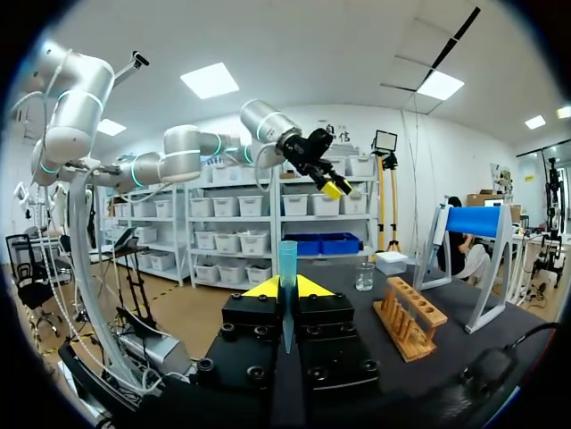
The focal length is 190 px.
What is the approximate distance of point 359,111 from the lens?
248.7cm

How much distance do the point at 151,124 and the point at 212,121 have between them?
1290 millimetres

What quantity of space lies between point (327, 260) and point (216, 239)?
1.387m

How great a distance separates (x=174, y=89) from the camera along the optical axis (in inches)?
71.48

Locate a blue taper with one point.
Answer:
[285, 259]

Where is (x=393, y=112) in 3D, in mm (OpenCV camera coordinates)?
(1697, -1564, 2422)

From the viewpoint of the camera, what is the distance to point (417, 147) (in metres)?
2.379

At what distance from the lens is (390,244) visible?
2002 millimetres

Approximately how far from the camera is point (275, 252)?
2067mm

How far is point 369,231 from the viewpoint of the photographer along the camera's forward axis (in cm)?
237.5

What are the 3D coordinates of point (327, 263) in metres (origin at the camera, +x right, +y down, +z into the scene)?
(0.483, 0.681, 2.260)

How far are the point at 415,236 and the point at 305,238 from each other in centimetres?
169.7

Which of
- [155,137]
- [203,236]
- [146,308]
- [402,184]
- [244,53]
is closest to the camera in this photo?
[146,308]

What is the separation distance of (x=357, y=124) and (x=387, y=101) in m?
0.662

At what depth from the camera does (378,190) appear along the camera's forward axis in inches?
74.25

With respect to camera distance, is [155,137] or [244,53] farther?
[155,137]

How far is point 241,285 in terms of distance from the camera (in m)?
2.129

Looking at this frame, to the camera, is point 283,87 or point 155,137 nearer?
point 283,87
